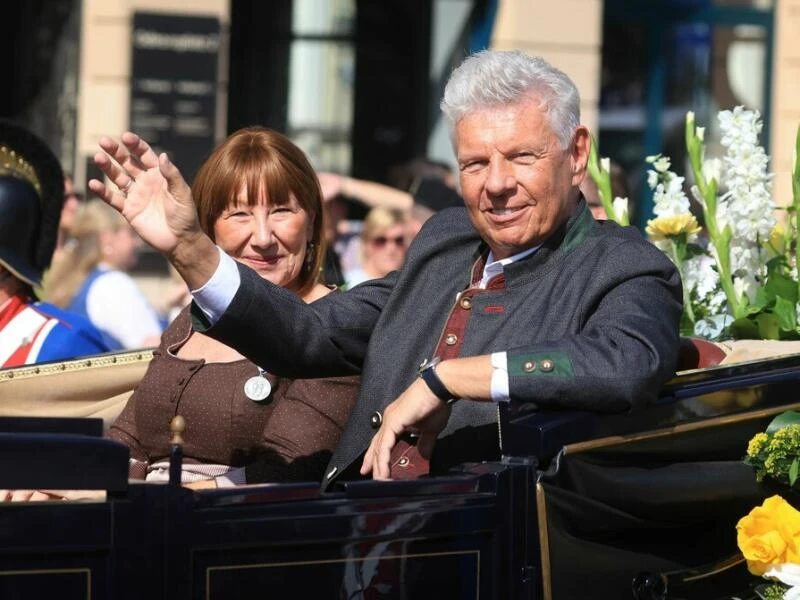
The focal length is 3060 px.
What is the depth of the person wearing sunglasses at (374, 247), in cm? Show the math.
Edges: (381, 207), (352, 287)
Physical size ≈ 39.6 cm
Size in the image = √((381 − 352)² + (287 − 207)²) = 85 px
Depth = focal length × physical size / size in the image = 3060 × 39.6 / 85 = 1425.6 cm
